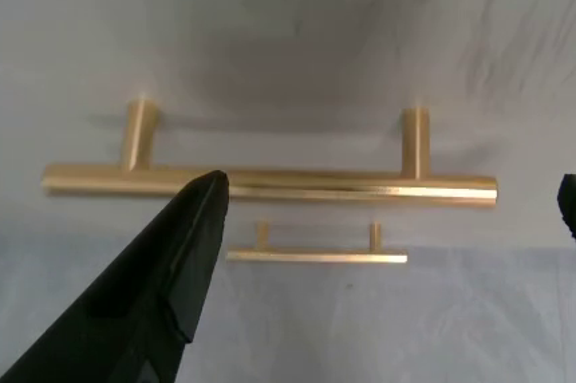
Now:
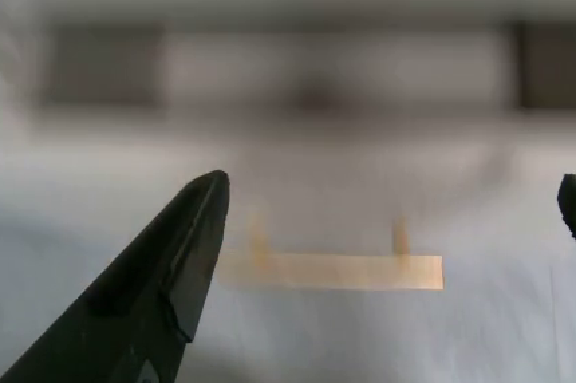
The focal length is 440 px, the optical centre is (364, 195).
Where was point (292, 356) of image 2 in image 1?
out of view
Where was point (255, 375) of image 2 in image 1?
out of view
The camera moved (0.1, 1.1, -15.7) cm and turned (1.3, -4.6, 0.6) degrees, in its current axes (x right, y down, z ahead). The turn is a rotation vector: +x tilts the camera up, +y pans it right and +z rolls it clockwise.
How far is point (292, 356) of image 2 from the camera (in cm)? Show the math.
Match in image 1: out of view, so can't triangulate
Depth ≈ 32.3 cm
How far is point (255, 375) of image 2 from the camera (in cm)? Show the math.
Match in image 1: out of view, so can't triangulate
Depth ≈ 32.1 cm
